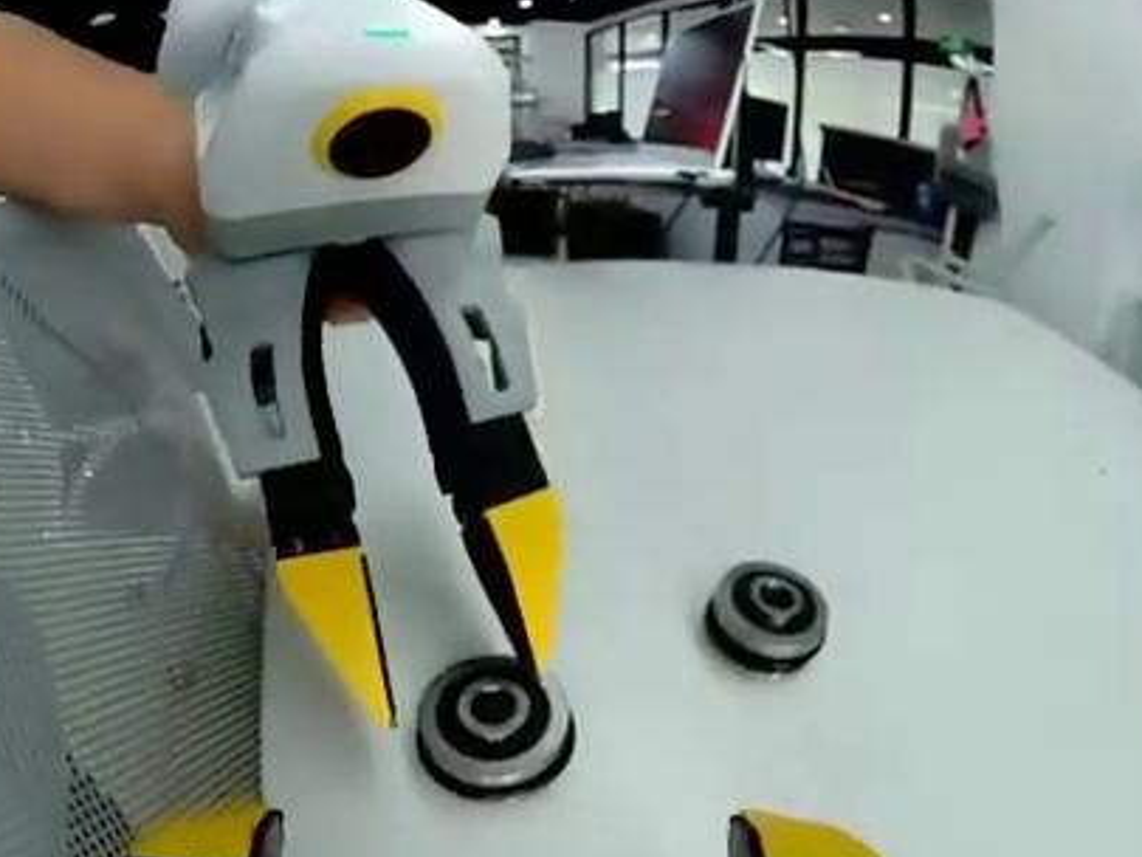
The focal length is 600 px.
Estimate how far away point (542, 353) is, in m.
0.379
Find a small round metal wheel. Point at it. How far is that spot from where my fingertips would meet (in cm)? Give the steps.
Where the fingertips would meet: at (525, 792), depth ≈ 12.5 cm
Small round metal wheel: at (492, 725), depth ≈ 15.3 cm
Forward = object depth − fingertip depth = 15.3 − 12.5 = 2.8 cm
Right of the fingertips ≈ -0.8 cm
Down from the fingertips ≈ -0.7 cm
Distance = √(forward² + right² + down²) = √(2.8² + (-0.8)² + (-0.7)²) = 3.0 cm
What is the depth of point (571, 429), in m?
0.300
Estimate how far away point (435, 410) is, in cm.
15.7
